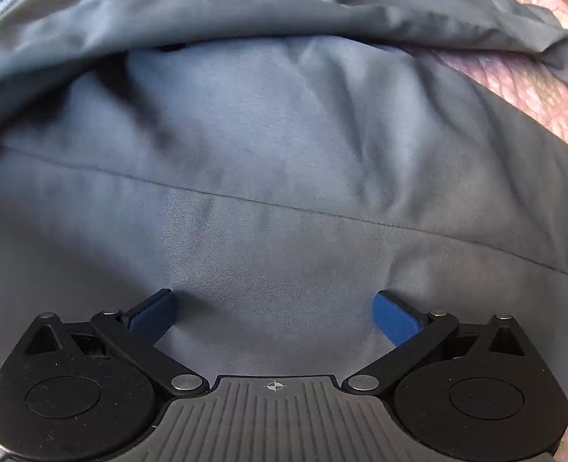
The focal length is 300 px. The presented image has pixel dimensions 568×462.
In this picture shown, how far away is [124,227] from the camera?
5.88 inches

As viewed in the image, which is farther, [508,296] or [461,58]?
[461,58]

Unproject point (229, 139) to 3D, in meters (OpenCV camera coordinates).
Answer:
(-0.030, -0.050, 0.158)

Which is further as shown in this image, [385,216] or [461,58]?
[461,58]

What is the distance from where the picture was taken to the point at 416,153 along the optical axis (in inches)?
6.28

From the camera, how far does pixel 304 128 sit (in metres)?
0.156

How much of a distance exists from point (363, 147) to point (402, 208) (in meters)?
0.041

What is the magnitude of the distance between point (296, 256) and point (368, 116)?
0.095 metres

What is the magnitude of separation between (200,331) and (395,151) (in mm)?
147

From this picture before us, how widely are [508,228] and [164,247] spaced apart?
21.4 centimetres

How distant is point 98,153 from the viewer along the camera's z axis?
0.505ft

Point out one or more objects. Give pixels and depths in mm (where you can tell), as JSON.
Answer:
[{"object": "pink quilted cover", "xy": [533, 91]}, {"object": "cloth", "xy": [272, 155], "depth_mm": 155}]

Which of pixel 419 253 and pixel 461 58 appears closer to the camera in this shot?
pixel 419 253

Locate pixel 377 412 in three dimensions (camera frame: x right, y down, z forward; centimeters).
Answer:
(1.9, 3.6, 4.9)

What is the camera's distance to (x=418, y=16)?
0.175 metres

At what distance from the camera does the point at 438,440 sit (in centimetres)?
3.9

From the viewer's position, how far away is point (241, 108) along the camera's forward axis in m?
0.159

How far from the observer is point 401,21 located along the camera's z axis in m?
0.175
